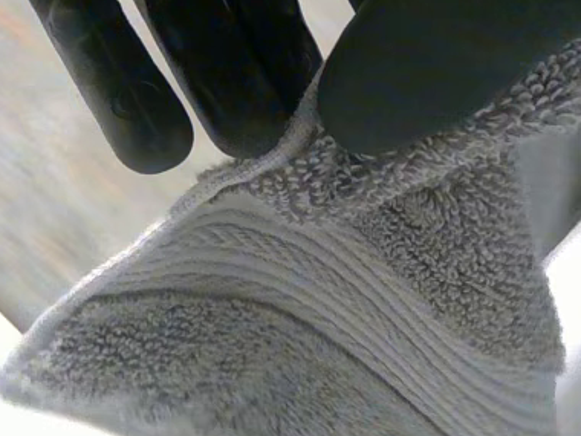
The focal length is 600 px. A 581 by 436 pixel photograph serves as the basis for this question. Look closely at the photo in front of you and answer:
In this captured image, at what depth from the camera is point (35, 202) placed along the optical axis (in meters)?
0.66

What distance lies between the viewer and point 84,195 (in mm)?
657

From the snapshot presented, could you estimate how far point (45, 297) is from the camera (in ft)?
2.27

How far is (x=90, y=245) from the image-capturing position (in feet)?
2.21

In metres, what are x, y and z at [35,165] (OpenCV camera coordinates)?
(-0.274, -0.057, 0.652)

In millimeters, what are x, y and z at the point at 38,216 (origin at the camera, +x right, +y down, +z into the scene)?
(-275, -3, 667)

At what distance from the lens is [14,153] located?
651 mm

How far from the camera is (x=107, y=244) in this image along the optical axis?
2.198ft

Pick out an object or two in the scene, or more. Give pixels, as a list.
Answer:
- terry cloth [343, 328]

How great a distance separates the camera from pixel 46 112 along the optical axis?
63.6 cm

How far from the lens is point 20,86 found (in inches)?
24.85
